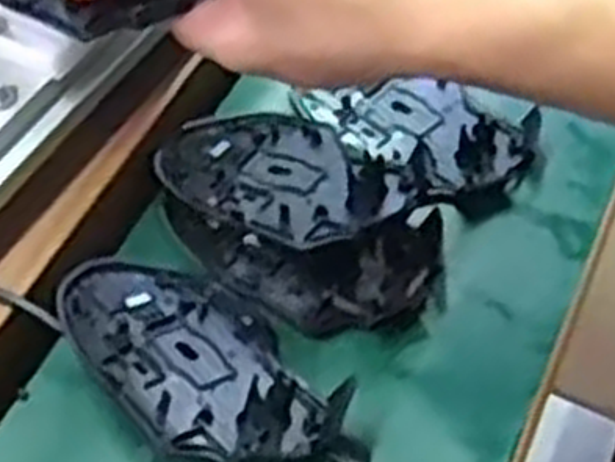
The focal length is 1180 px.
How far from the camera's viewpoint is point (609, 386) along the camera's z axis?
0.83 meters

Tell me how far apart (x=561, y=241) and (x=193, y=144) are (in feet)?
0.52

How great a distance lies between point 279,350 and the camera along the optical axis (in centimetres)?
44.2

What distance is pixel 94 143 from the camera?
45.9 cm

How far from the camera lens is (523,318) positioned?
18.04 inches

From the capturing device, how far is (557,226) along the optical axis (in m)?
0.48

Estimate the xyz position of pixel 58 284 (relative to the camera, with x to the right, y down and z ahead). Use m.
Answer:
(-0.093, 0.020, 0.441)

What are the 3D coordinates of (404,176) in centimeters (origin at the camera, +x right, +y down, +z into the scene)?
(3.9, -2.2, 47.4)

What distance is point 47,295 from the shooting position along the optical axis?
0.44 m

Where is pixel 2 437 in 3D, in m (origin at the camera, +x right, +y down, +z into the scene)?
(-0.111, 0.075, 0.431)

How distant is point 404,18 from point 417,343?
138mm

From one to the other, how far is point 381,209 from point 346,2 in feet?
0.38

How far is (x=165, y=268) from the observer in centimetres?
46.1

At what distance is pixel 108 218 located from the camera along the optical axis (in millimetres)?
464

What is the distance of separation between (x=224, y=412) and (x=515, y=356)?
0.381ft

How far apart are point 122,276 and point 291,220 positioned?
0.07 m

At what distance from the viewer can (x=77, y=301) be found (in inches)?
16.99

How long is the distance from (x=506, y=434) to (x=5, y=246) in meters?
0.20
